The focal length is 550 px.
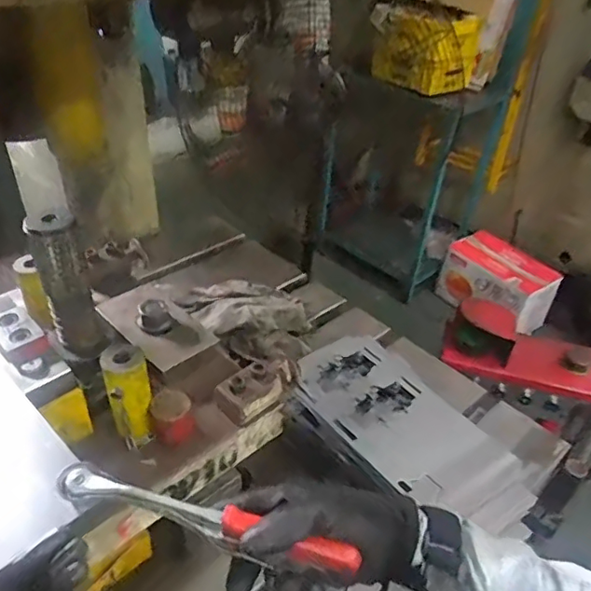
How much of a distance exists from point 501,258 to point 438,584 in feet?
8.250

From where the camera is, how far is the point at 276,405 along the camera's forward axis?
1.935ft

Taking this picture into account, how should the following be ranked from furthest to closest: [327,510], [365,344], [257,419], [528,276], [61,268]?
[528,276] > [365,344] > [257,419] > [61,268] > [327,510]

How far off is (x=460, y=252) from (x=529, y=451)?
2086 millimetres

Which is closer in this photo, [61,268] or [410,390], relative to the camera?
[61,268]

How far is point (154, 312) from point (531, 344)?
917 millimetres

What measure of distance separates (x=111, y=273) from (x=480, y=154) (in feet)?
7.767

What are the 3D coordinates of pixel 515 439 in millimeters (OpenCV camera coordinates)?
(298, 197, 751)

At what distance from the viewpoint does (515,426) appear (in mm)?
767

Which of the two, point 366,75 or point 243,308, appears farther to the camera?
point 366,75

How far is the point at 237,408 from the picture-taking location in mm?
564

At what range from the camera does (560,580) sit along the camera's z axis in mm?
348

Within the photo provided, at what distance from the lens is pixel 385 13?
238.8cm

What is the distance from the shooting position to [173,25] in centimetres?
38.0

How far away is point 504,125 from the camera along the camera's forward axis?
2.492 m

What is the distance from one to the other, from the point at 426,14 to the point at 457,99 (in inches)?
13.59

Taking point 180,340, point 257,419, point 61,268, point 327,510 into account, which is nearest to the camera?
point 327,510

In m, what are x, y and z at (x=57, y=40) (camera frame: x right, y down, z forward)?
(-0.138, -0.147, 0.322)

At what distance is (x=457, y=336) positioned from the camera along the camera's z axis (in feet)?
3.990

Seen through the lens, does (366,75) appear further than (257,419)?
Yes

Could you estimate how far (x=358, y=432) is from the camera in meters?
0.635

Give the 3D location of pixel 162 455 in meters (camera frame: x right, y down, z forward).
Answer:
(-0.134, 0.162, 0.550)

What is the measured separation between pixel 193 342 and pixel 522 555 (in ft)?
1.336
